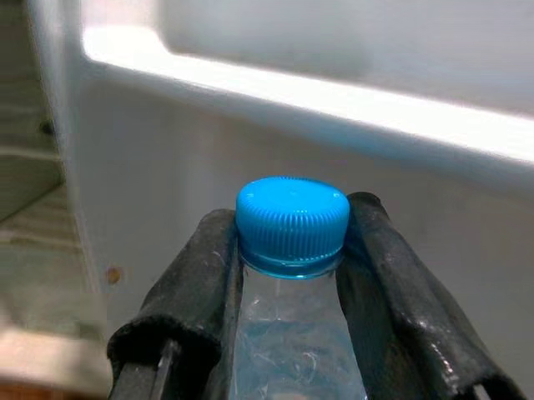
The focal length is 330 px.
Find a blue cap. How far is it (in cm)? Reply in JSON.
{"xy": [292, 220], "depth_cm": 7.3}
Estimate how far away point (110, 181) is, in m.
0.196
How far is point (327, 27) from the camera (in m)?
0.131
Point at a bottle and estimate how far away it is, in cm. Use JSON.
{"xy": [294, 354], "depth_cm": 10.4}
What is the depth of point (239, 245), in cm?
8.1
